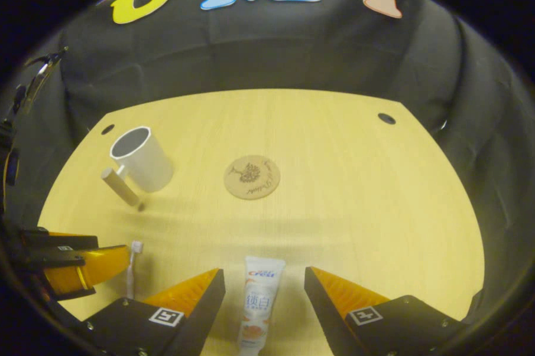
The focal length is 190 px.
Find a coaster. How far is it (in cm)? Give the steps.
Position in the image: (252, 173)
Opposite edges: (224, 177), (279, 177)
Span in the image = 279 - 224 = 55 px
Physical span ~ 9.5 cm
Depth = focal length * physical span / span in the image = 190 * 9.5 / 55 = 32.8 cm
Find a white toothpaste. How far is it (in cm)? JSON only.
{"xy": [263, 268], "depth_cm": 21.0}
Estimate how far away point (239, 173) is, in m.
0.325
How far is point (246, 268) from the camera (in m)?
0.215
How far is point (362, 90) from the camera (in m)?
0.516
